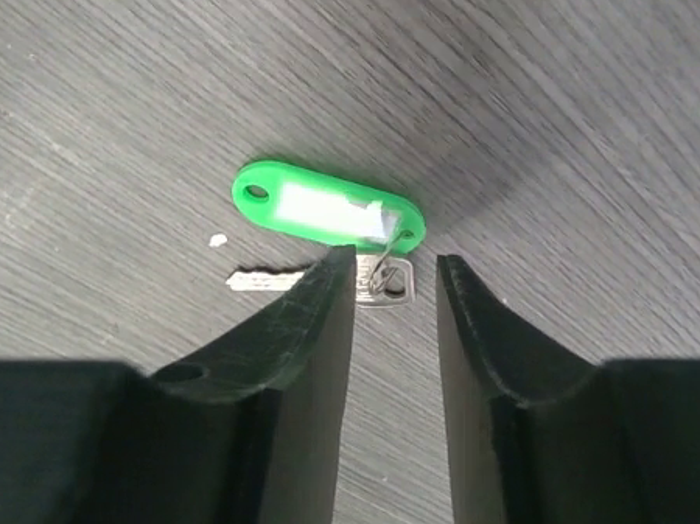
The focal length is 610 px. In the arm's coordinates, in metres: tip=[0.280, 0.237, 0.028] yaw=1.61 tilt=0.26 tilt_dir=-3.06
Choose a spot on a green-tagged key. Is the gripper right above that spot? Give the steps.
Green-tagged key: pixel (324, 204)
Going straight down, the gripper lands at: (393, 239)
Error right in the image ~ -0.018 m
Error up in the image ~ 0.012 m
Image right, in the arm's axes = (cos(yaw), sin(yaw)) = (cos(1.61), sin(1.61)) = (-0.039, 0.999)
Image up, in the arm's axes = (-sin(yaw), cos(yaw)) = (-0.999, -0.039)
Move = error right * image right + error up * image up = -0.018 * (-0.039, 0.999) + 0.012 * (-0.999, -0.039) = (-0.011, -0.018) m
Goal = tip + move = (0.280, 0.237) + (-0.011, -0.018) = (0.269, 0.219) m
Length of the move = sqrt((-0.011)**2 + (-0.018)**2) = 0.021 m
Lined up (within 0.02 m)? 0.021 >= 0.02, so no
